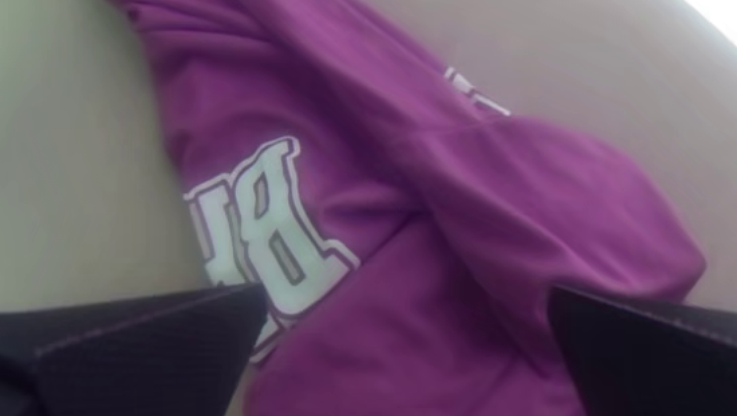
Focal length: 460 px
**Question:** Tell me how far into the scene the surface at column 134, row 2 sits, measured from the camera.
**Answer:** around 26.5cm

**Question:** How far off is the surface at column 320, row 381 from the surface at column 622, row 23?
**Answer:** around 26.3cm

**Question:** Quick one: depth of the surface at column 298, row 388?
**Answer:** around 17.5cm

